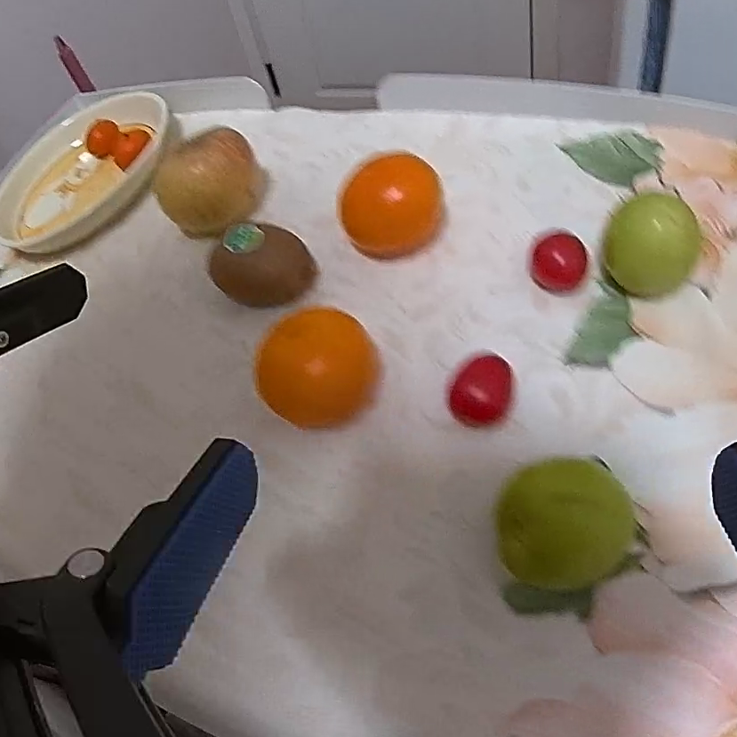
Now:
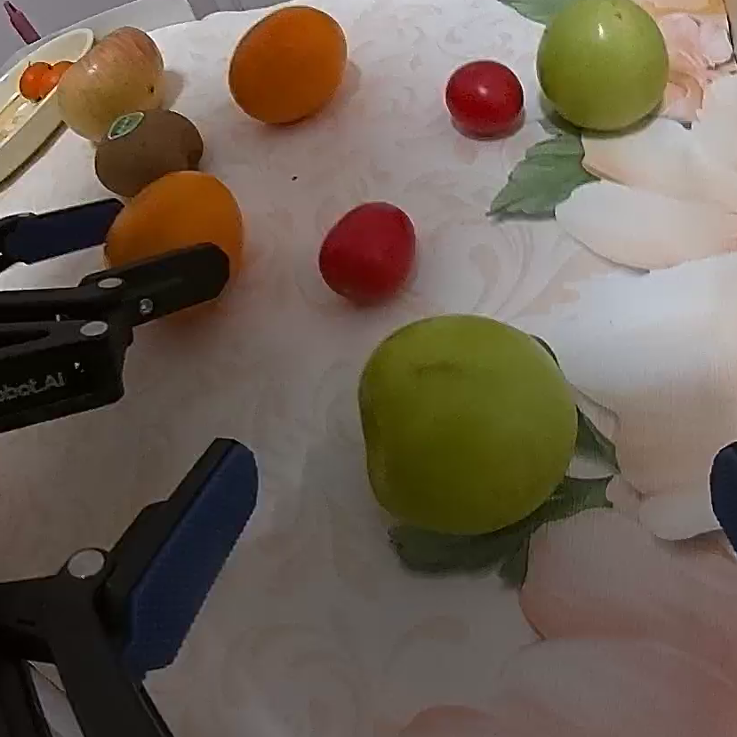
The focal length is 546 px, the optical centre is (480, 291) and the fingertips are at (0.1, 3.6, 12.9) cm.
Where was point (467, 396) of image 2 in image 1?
[581, 514]
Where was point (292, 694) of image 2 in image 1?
[428, 699]
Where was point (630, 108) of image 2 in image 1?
[669, 282]
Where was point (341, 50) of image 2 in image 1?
[439, 198]
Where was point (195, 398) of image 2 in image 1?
[335, 488]
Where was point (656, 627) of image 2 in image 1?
[672, 645]
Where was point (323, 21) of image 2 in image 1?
[424, 170]
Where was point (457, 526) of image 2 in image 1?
[556, 586]
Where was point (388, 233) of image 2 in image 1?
[497, 378]
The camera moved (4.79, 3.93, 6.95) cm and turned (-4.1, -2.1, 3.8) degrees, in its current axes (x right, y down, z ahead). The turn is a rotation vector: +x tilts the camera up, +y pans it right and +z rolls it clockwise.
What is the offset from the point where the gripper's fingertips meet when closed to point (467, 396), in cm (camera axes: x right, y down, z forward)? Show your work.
In image 1: (581, 514)
Lens distortion: too large to triangulate
Depth by eye ≈ 10.5 cm
Right of the camera = (x − centre x) × depth / focal length = (467 − 480) × 10.5 / 546 = -0.2 cm
Down from the camera = (y − centre y) × depth / focal length = (396 − 291) × 10.5 / 546 = 2.0 cm
Offset = (right, down, depth) − fingertips = (-0.2, 2.0, 10.5) − (0.1, 3.6, 12.9) = (-0.3, -1.6, -2.4) cm
Would closing now pinch that exact spot? no
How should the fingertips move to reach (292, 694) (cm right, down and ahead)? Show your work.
In image 1: (428, 699)
Lens distortion: too large to triangulate
Depth by eye ≈ 11.2 cm
Right of the camera ≈ -5.1 cm
Down from the camera ≈ 11.0 cm
Offset = (right, down, depth) − fingertips = (-5.1, 11.0, 11.2) − (0.1, 3.6, 12.9) = (-5.2, 7.4, -1.7) cm
Would closing now pinch that exact spot? no
